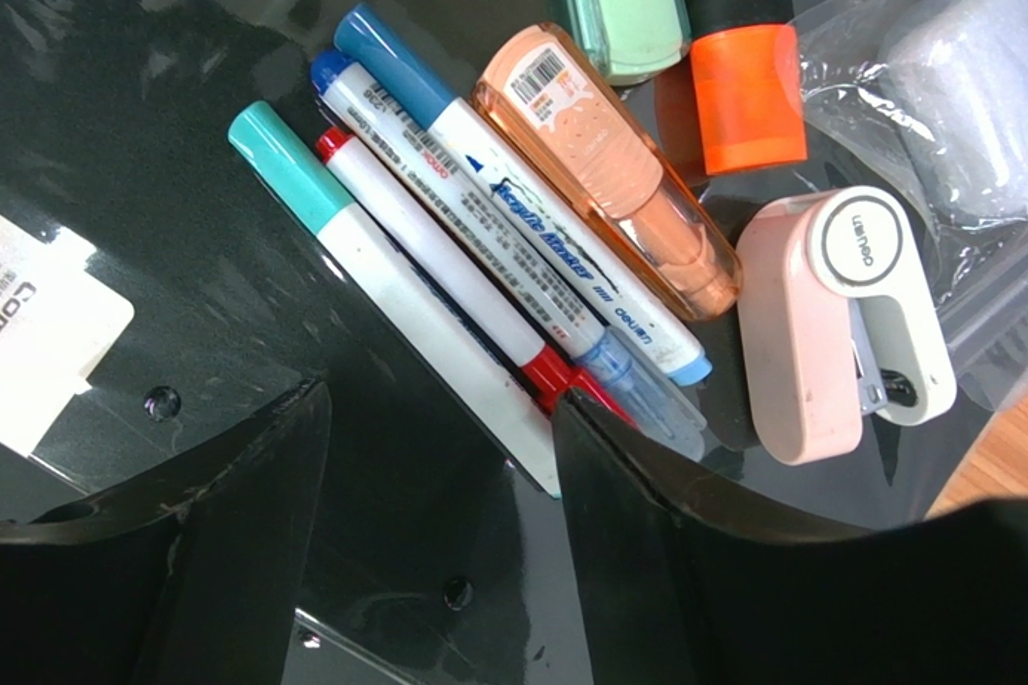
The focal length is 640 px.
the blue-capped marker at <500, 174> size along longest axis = 12.2 cm
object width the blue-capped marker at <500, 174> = 1.3 cm
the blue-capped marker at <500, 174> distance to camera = 15.2 cm
